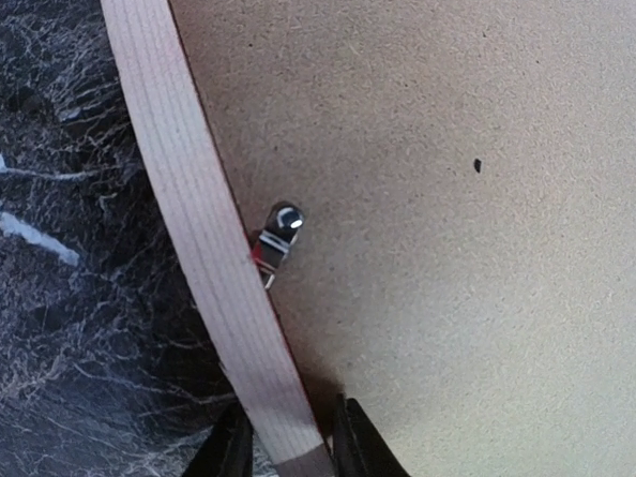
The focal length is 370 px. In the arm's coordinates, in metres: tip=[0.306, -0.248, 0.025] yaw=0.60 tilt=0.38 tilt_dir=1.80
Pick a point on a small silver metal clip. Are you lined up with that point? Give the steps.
Small silver metal clip: at (275, 240)
Where the gripper would land: (292, 416)
Error right in the picture ≈ -0.003 m
Error up in the picture ≈ 0.049 m
Picture right, in the arm's axes = (cos(yaw), sin(yaw)) = (cos(0.60), sin(0.60)) = (0.825, 0.565)
Picture up, in the arm's axes = (-sin(yaw), cos(yaw)) = (-0.565, 0.825)
Move = error right × picture right + error up × picture up = -0.003 × (0.825, 0.565) + 0.049 × (-0.565, 0.825) = (-0.030, 0.039) m
Goal = tip + move = (0.306, -0.248) + (-0.030, 0.039) = (0.276, -0.209) m
Distance to move = √((-0.030)² + 0.039²) = 0.049 m
Lined up (within 0.02 m)? 0.049 ≥ 0.02, so no
